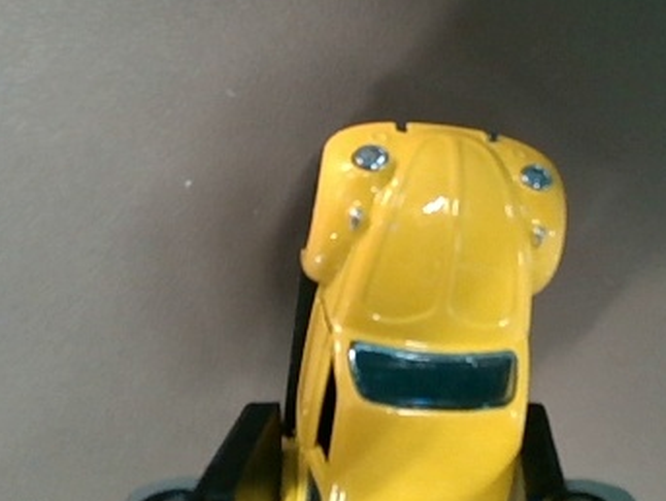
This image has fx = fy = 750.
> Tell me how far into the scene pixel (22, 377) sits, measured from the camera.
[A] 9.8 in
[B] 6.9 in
B
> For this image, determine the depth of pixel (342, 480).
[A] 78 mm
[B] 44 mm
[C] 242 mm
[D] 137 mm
D
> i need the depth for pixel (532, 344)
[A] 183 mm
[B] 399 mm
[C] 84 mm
A
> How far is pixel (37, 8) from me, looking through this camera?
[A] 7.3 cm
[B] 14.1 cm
B
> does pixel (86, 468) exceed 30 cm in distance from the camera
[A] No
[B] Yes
A
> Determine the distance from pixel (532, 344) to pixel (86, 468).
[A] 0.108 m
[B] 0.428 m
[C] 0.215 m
A
